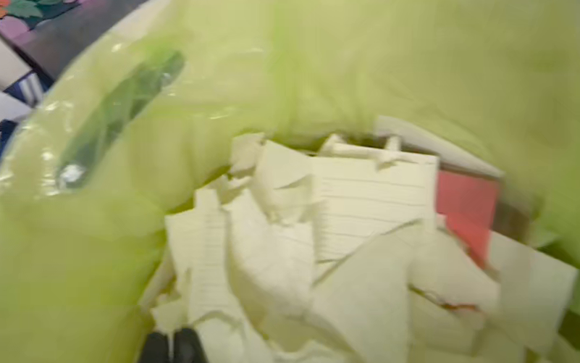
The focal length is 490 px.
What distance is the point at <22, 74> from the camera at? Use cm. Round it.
About 35 cm from the camera.
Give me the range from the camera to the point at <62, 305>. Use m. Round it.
It's 0.21 m away.
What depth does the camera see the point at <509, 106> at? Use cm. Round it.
I'd say 23 cm.
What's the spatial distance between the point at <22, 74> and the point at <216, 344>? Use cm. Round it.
It's about 25 cm.
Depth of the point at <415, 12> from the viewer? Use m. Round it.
The point at <415, 12> sits about 0.21 m away.
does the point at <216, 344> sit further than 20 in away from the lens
nope
